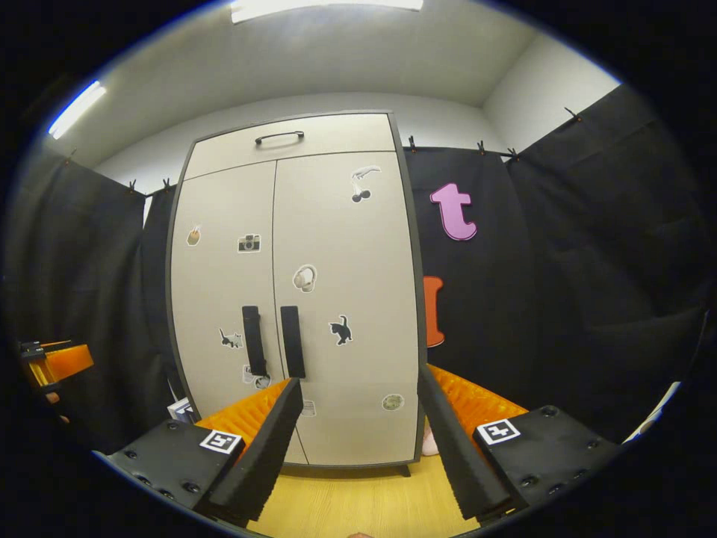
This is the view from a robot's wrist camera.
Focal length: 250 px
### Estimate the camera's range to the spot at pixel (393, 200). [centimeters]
44.1

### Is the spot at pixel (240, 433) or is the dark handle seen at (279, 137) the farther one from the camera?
dark handle seen at (279, 137)

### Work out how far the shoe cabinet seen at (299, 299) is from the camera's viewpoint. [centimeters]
41.5

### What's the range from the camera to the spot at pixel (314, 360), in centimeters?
40.2

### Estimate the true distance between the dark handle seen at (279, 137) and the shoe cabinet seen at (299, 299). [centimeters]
43.3

